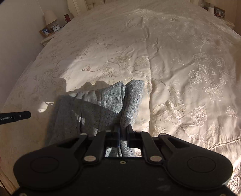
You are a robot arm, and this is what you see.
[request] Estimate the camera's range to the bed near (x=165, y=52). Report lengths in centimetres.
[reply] 37.4 cm
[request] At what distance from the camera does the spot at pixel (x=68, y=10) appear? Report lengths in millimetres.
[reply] 1137 mm
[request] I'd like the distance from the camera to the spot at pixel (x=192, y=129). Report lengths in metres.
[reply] 0.219 m
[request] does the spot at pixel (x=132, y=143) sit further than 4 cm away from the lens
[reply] Yep
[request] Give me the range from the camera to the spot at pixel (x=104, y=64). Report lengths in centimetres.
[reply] 38.9 cm
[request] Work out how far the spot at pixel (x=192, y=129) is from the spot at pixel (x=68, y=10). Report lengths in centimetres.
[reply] 194.7 cm
